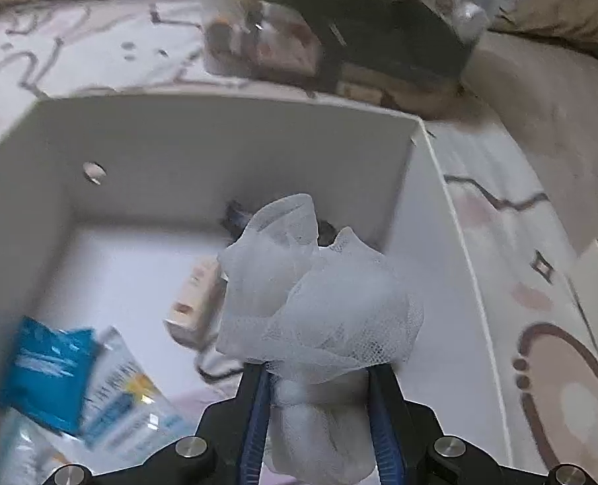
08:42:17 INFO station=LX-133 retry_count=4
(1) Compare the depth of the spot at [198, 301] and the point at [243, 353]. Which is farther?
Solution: the spot at [198, 301]
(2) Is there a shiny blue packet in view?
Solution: Yes, a shiny blue packet is at the left.
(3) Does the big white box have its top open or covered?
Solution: Its top is open.
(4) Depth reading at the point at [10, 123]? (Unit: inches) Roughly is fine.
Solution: 15 inches
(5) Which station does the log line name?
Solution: LX-133
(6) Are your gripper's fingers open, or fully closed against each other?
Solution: They are open, with a gap between them where the white mesh bundle sits.
